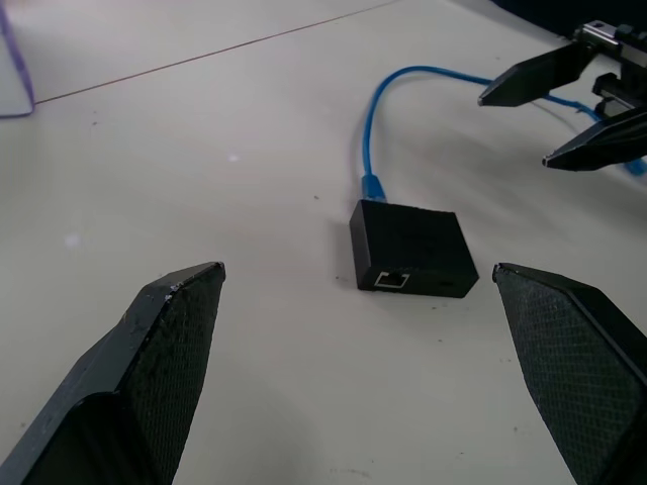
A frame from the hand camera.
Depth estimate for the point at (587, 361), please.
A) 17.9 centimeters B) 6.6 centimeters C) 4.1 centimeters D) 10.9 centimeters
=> B) 6.6 centimeters
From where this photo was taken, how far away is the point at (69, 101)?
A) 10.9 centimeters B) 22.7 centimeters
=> B) 22.7 centimeters
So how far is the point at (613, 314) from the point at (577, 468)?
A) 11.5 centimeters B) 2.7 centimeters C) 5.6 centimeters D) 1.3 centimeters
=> B) 2.7 centimeters
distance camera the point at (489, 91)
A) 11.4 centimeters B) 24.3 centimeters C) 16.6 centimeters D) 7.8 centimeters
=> B) 24.3 centimeters
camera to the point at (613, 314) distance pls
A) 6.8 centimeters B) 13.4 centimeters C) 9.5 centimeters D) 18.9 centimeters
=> A) 6.8 centimeters
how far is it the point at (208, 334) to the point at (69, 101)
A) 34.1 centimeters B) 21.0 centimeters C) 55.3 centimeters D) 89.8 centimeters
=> B) 21.0 centimeters
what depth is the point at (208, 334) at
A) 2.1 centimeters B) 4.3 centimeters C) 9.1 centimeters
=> C) 9.1 centimeters
